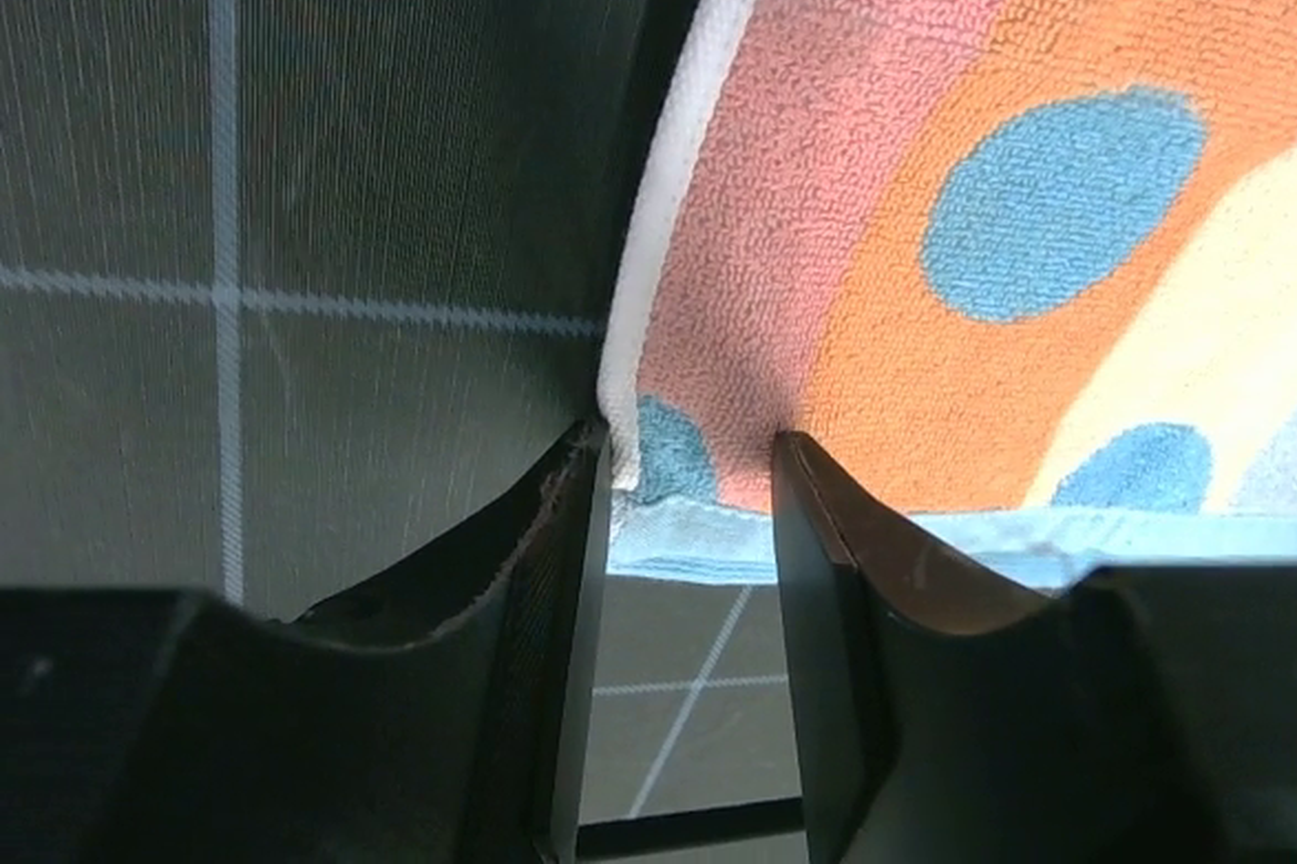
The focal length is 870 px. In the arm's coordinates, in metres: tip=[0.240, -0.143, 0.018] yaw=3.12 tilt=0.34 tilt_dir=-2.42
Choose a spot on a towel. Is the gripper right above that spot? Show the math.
Towel: at (1024, 211)
Going straight down, the gripper lands at: (689, 444)
Gap right in the image ≈ 0.054 m
Gap up in the image ≈ 0.039 m
Image right, in the arm's axes = (cos(yaw), sin(yaw)) = (cos(3.12), sin(3.12)) = (-1.000, 0.022)
Image up, in the arm's axes = (-sin(yaw), cos(yaw)) = (-0.022, -1.000)
Move = gap right * image right + gap up * image up = 0.054 * (-1.000, 0.022) + 0.039 * (-0.022, -1.000) = (-0.055, -0.038) m
Target = tip + move = (0.240, -0.143) + (-0.055, -0.038) = (0.185, -0.181) m
Distance to move = sqrt((-0.055)^2 + (-0.038)^2) = 0.067 m
Lined up (within 0.02 m)? 0.067 >= 0.02, so no
